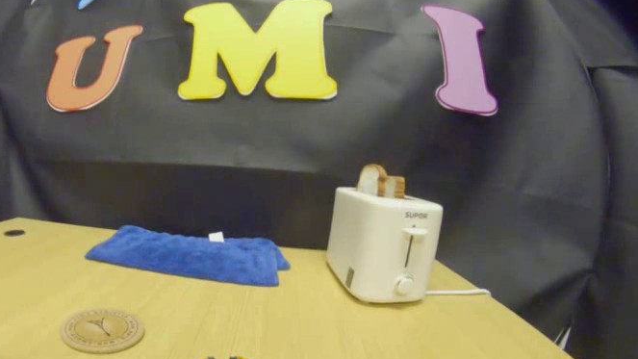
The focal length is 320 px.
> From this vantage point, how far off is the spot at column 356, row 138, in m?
roughly 0.632 meters
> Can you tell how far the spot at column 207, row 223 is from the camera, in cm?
roughly 63.9 centimeters
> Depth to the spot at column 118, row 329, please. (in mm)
roughly 225 millimeters
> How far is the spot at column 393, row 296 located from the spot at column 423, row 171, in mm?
roughly 328 millimeters
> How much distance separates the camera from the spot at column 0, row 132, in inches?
roughly 22.9 inches
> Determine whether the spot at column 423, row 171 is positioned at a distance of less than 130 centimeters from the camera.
yes
